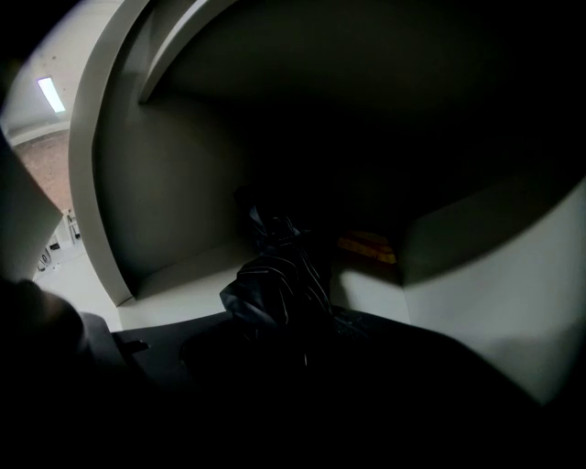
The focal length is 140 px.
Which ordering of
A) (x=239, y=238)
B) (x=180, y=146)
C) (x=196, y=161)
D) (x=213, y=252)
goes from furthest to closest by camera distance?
(x=239, y=238), (x=213, y=252), (x=196, y=161), (x=180, y=146)

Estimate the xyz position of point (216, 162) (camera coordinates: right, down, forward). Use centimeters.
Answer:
(-10.3, -9.9, 16.2)

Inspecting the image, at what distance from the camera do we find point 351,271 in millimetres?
208

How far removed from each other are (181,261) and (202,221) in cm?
6.4

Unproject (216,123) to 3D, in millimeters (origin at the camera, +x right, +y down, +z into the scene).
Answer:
(-99, -146, 136)

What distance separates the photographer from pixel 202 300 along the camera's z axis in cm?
11.6

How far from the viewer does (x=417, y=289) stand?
0.437 ft

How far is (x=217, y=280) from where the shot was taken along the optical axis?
0.470 ft

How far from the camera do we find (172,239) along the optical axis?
0.143 m

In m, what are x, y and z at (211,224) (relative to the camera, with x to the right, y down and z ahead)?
(-0.121, -0.016, 0.190)

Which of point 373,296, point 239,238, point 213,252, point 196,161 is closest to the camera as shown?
point 196,161

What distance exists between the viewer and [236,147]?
0.585 feet

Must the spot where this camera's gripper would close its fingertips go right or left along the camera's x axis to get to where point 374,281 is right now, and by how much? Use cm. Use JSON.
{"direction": "right", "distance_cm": 13.3}

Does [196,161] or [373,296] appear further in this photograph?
[373,296]

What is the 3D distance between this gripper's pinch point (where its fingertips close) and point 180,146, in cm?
19.3

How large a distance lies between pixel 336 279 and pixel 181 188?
0.764ft

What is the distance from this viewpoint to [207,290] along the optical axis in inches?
5.05

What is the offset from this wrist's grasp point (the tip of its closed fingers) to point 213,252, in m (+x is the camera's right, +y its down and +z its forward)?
(-0.112, -0.027, 0.085)

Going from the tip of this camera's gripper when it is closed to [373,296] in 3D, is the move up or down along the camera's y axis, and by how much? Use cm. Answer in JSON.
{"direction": "down", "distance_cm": 2.8}

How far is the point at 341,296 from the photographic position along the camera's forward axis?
0.156 metres

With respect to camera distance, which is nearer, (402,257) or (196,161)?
(196,161)

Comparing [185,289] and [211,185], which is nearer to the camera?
[185,289]

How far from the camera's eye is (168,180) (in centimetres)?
11.7

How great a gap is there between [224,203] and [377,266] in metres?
0.283

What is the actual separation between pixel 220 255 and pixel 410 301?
0.884 feet

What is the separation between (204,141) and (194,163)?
0.101 ft

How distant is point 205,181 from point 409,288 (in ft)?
1.031
